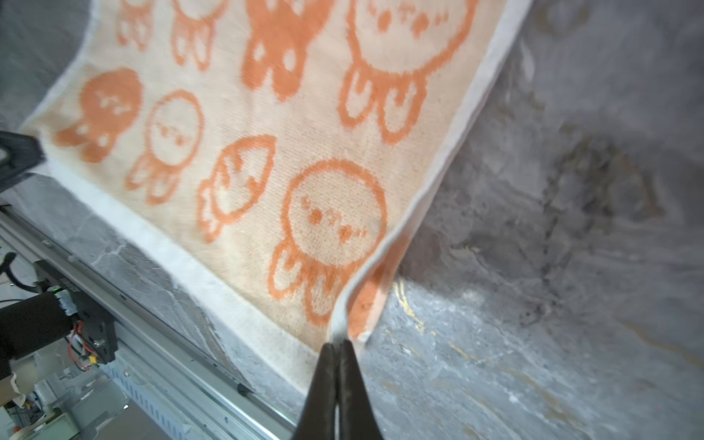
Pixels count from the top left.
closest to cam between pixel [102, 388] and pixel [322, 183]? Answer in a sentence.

Of pixel [102, 388] and pixel [322, 183], nearest the camera position is pixel [322, 183].

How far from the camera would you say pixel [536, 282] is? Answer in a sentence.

Along the camera's viewing axis, pixel [536, 282] is 99 mm out.

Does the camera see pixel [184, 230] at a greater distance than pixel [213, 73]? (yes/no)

Yes.

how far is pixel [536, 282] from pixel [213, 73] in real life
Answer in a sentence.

The straight-line distance between pixel [213, 73] and pixel [536, 282] is 181 mm.

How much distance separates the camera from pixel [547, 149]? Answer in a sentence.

Pixel [547, 149] has a depth from the camera of 89 mm.

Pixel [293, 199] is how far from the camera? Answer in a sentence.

The distance between the lens and pixel [293, 199] is 132 mm.

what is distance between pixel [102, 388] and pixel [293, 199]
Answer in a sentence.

A straight line from pixel [102, 388] to pixel [293, 199] would be 757 mm long.

